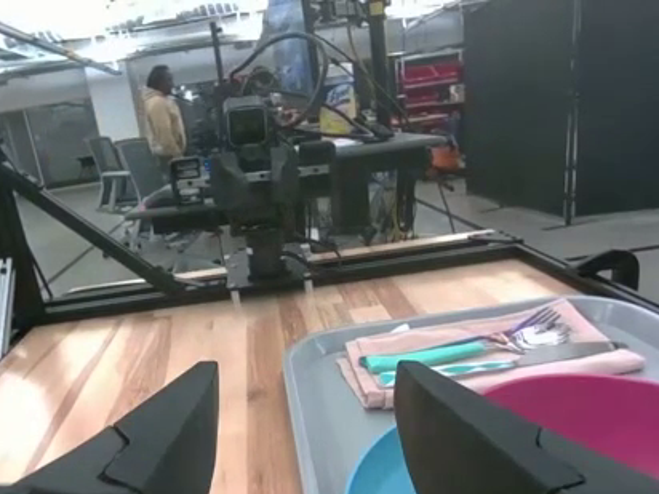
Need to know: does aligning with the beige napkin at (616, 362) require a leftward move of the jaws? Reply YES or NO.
NO
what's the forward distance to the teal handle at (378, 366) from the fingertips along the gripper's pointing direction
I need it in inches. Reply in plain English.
Measured along the approach axis, the fingertips are short of the teal handle at (378, 366) by 13.1 inches.
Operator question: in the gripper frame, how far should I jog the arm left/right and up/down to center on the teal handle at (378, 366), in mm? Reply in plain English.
The sideways and vertical offset from the gripper's axis to the teal handle at (378, 366) is 102 millimeters to the right and 182 millimeters down.
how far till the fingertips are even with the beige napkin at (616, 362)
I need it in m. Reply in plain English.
For the fingertips to be even with the beige napkin at (616, 362), the arm must advance 0.291 meters.
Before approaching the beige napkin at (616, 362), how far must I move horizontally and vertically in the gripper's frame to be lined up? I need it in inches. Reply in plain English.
The sideways and vertical offset from the gripper's axis to the beige napkin at (616, 362) is 11.6 inches to the right and 6.1 inches down.
